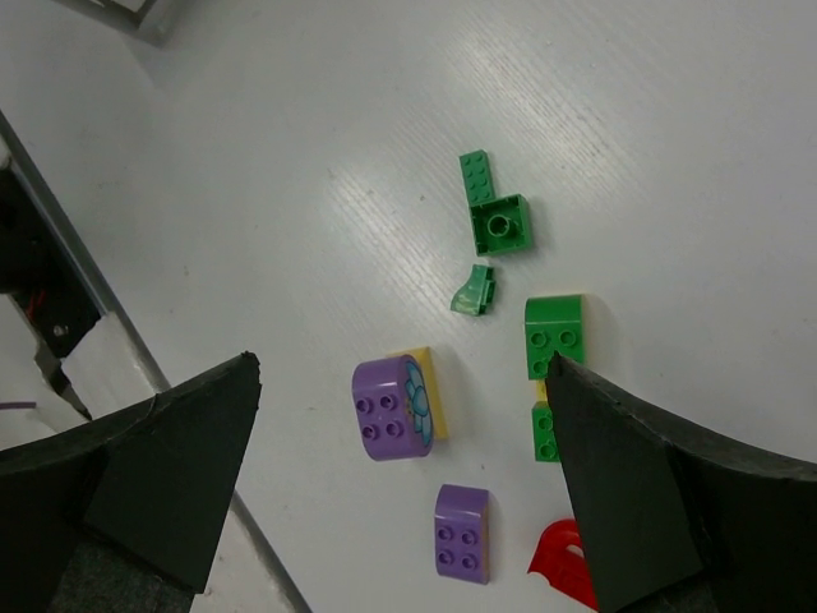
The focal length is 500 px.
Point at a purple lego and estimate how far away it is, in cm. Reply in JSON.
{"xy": [461, 514], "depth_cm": 32.2}
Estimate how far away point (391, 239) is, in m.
0.35
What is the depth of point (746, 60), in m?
0.26
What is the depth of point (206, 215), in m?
0.42
